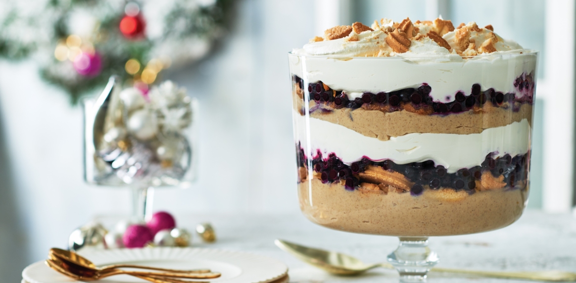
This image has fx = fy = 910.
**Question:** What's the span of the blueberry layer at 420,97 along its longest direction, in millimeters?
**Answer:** Roughly 187 mm.

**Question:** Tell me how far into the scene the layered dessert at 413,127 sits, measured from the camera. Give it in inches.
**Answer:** Depth: 29.1 in.

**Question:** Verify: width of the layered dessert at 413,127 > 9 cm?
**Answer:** yes

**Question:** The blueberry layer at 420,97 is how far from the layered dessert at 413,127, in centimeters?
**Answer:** My estimate is 2.5 cm.

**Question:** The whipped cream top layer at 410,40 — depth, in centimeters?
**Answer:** Roughly 75.4 cm.

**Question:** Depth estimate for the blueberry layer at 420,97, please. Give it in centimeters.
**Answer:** Roughly 73.4 cm from the viewpoint.

